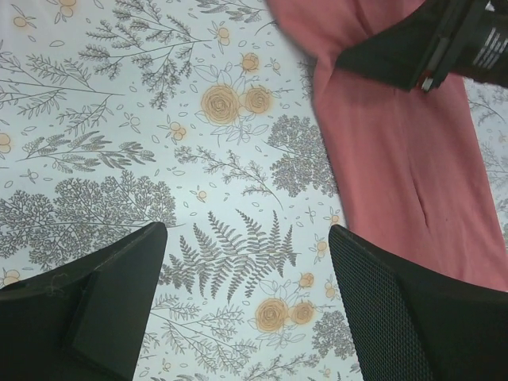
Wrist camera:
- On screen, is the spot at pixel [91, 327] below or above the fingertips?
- below
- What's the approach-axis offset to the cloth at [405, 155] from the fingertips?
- 20.4 cm
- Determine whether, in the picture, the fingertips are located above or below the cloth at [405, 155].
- below
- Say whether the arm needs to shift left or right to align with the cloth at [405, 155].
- right
